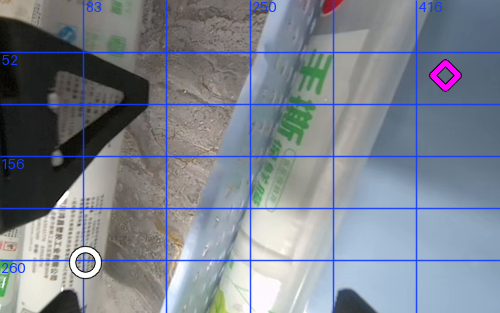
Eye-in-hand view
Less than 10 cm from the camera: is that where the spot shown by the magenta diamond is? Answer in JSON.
{"value": false}
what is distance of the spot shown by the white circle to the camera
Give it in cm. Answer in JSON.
{"value_cm": 16.4}
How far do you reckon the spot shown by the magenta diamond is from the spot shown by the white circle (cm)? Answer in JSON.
{"value_cm": 21.6}
